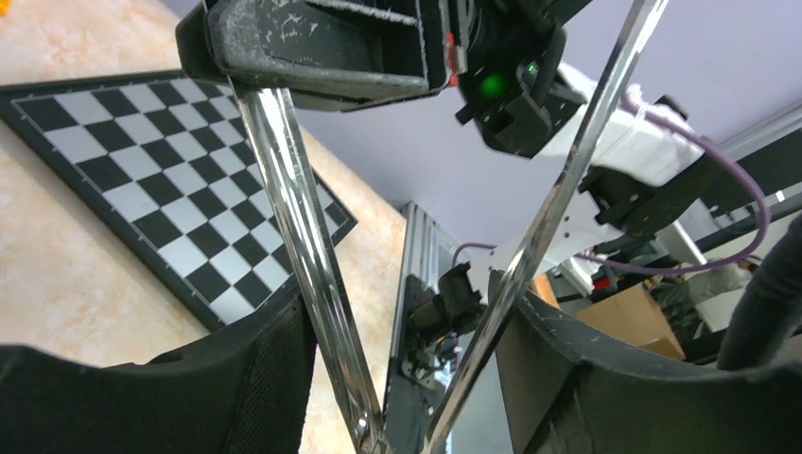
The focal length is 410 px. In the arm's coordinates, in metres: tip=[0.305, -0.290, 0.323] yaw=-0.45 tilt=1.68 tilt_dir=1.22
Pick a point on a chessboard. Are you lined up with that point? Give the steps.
Chessboard: at (137, 136)
Going straight down, the gripper lands: below the image
Error right in the image: about -0.143 m
Error up in the image: about 0.295 m
Image right, in the arm's axes = (cos(yaw), sin(yaw)) = (cos(-0.45), sin(-0.45)) = (0.900, -0.435)
Image up, in the arm's axes = (-sin(yaw), cos(yaw)) = (0.435, 0.900)
Move = error right * image right + error up * image up = -0.143 * (0.900, -0.435) + 0.295 * (0.435, 0.900) = (0.000, 0.328) m
New position = tip + move = (0.305, -0.290) + (0.000, 0.328) = (0.305, 0.038) m
Length of the move = sqrt(0.000^2 + 0.328^2) = 0.328 m
Lined up (within 0.02 m)? 0.328 >= 0.02, so no
